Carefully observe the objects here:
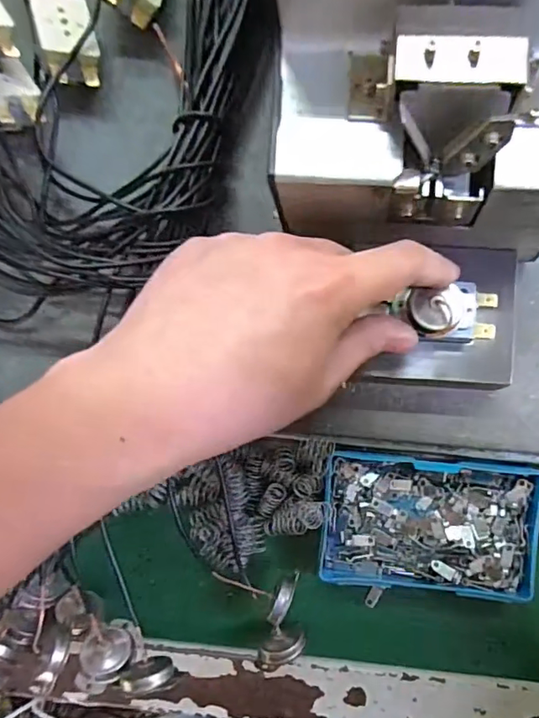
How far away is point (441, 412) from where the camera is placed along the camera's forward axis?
0.27m

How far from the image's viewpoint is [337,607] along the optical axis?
0.936 ft

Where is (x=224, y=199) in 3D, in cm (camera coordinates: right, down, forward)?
(-2.3, -8.5, 29.9)

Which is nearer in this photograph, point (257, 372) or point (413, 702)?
point (257, 372)

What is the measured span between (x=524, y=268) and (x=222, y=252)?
16.7cm

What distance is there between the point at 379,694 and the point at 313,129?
29.0 cm

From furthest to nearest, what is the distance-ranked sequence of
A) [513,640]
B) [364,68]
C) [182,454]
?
[513,640] → [364,68] → [182,454]

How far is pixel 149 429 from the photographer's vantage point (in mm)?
173

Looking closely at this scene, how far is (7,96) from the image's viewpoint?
0.971 ft

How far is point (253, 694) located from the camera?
0.927 feet

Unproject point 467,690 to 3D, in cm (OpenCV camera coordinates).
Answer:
(11.2, 18.9, 26.6)

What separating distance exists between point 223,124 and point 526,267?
0.572ft

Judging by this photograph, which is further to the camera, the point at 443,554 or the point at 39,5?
the point at 39,5

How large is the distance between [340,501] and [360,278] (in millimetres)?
140

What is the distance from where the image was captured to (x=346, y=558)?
27.8 centimetres

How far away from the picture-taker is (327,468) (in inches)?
10.75

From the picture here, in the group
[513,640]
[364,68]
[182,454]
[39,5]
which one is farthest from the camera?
[39,5]

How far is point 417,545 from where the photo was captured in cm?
27.7

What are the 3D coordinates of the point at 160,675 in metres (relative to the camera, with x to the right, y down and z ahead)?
(-0.052, 0.152, 0.240)

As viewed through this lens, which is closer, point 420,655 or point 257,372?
point 257,372

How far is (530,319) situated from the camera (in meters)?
0.27

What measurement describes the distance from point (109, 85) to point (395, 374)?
0.23 metres

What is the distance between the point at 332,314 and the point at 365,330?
0.127ft
